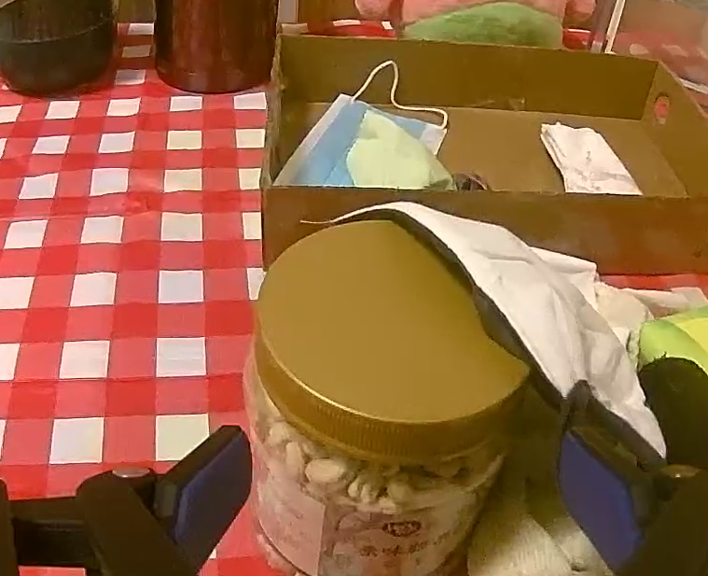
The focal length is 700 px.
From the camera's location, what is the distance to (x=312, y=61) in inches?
21.47

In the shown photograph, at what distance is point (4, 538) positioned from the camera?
0.077 meters

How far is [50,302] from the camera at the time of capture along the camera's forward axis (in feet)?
1.287

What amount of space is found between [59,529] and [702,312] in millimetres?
299

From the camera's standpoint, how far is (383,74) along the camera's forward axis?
558 millimetres

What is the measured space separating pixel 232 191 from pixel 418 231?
0.271m

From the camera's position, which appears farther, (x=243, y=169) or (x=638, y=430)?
(x=243, y=169)

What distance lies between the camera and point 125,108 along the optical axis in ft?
1.818

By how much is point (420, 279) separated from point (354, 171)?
0.264 m

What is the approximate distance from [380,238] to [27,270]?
0.885ft

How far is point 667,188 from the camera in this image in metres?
0.521

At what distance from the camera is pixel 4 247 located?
0.421 meters

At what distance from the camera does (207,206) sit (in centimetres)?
47.2

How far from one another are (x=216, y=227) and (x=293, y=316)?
0.252 m

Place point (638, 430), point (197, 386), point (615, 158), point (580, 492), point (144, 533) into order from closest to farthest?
point (144, 533) < point (580, 492) < point (638, 430) < point (197, 386) < point (615, 158)

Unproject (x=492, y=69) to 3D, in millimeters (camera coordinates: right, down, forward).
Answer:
(115, -185, 560)

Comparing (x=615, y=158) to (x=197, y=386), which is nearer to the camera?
(x=197, y=386)

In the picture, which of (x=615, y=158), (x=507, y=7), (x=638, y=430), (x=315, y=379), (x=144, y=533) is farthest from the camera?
(x=507, y=7)

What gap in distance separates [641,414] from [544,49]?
40.3 centimetres

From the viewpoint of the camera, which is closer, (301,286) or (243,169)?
(301,286)

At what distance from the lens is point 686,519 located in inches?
3.24

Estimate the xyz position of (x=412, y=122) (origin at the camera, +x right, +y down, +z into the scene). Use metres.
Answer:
(0.047, -0.134, 0.554)

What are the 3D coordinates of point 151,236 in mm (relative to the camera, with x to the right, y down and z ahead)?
(-133, -33, 442)
